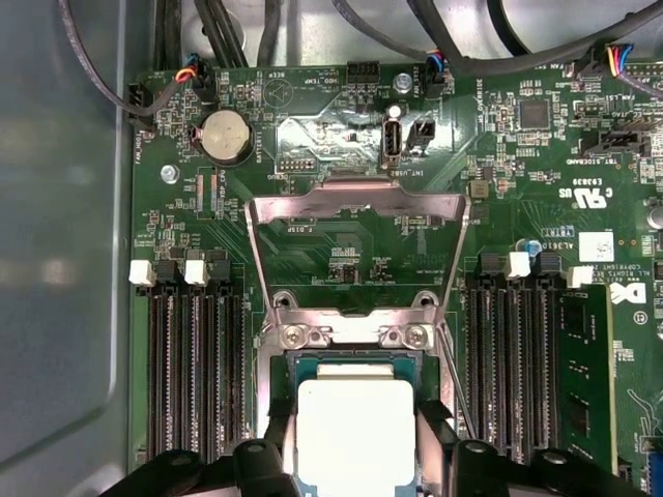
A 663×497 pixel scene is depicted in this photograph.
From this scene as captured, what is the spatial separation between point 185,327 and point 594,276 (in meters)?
0.160

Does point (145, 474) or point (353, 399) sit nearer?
point (145, 474)

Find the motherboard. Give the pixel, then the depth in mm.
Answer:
(518, 176), 161 mm

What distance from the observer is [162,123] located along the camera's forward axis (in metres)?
0.168

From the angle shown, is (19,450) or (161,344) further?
(161,344)

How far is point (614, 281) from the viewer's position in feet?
0.516

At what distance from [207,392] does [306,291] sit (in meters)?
0.056

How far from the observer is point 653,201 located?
0.158 metres

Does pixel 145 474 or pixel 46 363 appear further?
pixel 46 363

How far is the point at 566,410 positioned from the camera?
0.481 ft

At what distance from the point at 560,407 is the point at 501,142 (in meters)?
0.103

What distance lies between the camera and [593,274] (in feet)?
0.517

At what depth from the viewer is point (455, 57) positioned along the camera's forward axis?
0.143 meters

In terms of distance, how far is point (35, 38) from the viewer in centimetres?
11.9

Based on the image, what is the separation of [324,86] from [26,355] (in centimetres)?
13.8

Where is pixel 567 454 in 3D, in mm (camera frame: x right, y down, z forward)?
(59, 50, 101)

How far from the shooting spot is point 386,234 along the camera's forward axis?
0.531 ft

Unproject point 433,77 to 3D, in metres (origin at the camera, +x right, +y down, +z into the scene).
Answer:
(0.038, -0.065, 0.150)
